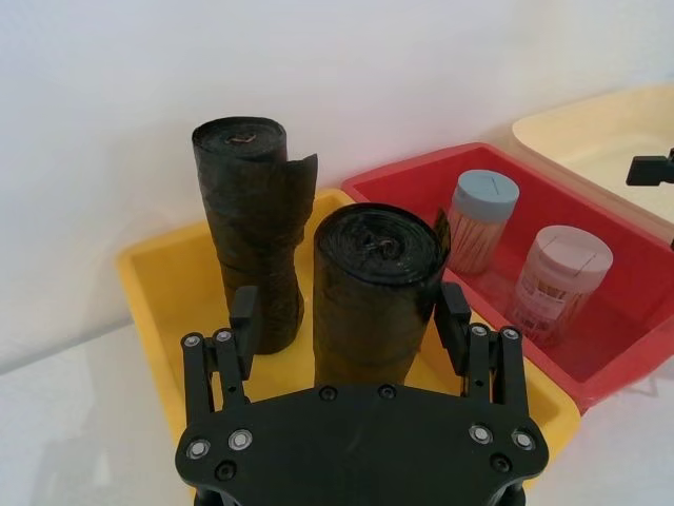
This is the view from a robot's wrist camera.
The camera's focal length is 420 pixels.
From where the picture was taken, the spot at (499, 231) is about 0.353 meters away.
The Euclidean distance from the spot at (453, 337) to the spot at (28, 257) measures 0.263 meters.
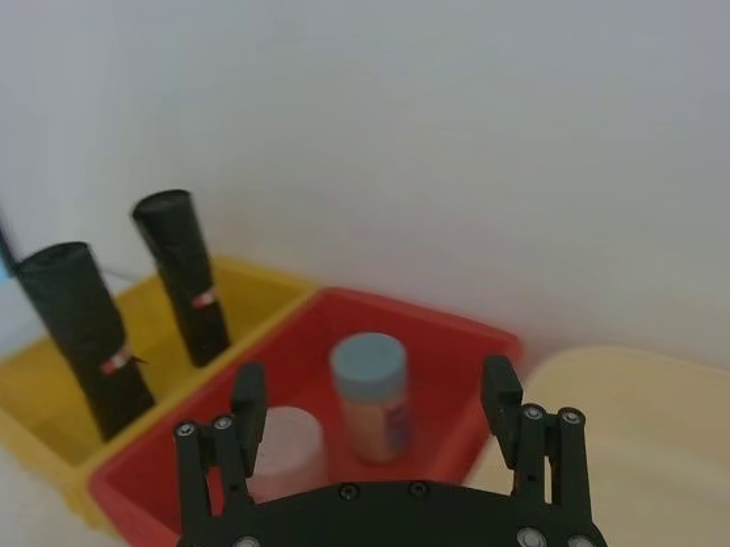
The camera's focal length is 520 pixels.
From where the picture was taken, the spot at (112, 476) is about 0.301 meters away.
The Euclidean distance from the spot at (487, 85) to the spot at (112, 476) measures 0.328 meters.
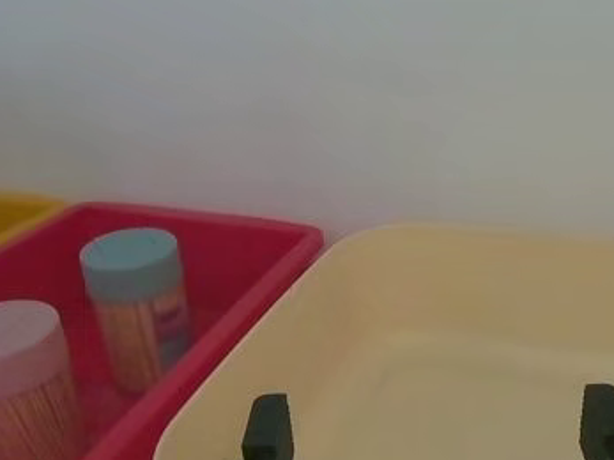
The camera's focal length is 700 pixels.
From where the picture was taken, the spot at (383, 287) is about 0.409 meters away.
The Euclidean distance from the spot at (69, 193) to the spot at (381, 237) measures 0.249 meters.
